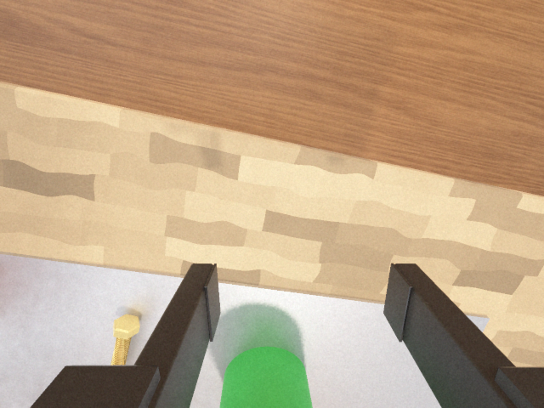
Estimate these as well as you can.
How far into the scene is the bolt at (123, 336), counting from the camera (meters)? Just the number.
0.176
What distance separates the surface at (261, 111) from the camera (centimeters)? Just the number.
76.4
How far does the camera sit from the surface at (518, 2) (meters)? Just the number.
0.709
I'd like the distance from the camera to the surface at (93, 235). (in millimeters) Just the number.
173
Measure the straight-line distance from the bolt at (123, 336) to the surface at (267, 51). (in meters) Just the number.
0.753
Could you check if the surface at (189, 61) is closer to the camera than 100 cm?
Yes.
